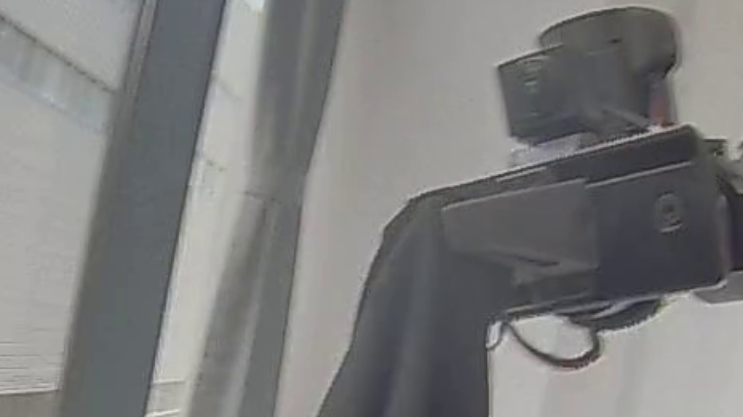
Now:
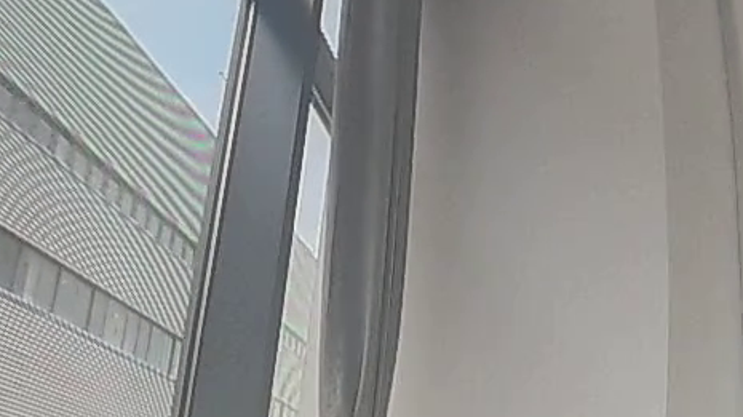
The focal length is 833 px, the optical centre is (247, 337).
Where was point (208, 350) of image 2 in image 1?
[140, 100]
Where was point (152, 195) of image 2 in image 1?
out of view
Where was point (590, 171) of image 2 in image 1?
out of view
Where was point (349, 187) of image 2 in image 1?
out of view
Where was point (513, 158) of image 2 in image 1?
out of view
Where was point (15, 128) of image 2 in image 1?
out of view
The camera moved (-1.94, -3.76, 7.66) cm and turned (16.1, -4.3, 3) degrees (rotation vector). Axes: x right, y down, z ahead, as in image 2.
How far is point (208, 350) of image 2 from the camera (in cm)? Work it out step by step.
Same point in image 1: (140, 100)
Lens distortion: too large to triangulate
Depth ≈ 160.4 cm
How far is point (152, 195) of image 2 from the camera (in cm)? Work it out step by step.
Same point in image 1: out of view, so can't triangulate
Depth ≈ 148.5 cm
